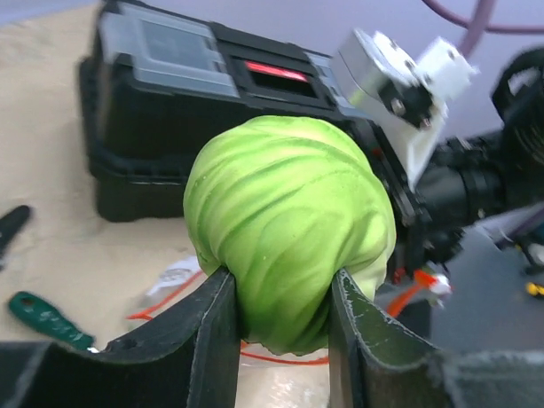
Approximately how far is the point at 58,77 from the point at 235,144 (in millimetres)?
616

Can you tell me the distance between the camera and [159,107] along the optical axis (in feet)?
1.254

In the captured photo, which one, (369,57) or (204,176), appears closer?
(204,176)

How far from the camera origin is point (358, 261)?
0.130 m

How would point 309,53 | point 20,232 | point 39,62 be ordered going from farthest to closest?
1. point 39,62
2. point 309,53
3. point 20,232

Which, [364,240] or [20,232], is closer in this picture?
[364,240]

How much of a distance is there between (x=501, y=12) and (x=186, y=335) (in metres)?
0.794

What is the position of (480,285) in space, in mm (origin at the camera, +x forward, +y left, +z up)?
(723, -414, -161)

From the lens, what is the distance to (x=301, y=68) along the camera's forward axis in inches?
20.89

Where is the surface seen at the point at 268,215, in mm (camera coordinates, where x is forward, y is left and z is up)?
(118, 1, -3)

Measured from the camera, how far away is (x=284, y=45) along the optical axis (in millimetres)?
550

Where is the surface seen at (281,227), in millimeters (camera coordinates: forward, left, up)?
(116, -3, -7)

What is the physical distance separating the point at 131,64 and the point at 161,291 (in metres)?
0.253

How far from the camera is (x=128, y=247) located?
489 mm

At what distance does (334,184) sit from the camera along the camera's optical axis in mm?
127

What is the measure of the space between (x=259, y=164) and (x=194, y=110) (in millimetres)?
298

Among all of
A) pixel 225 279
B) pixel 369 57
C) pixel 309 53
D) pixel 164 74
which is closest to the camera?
pixel 225 279

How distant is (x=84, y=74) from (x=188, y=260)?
0.822ft

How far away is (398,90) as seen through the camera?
0.171 meters

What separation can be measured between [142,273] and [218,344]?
0.430 metres

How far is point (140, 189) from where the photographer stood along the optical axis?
0.432 metres

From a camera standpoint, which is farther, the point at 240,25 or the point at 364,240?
the point at 240,25

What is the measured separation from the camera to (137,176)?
1.382 feet
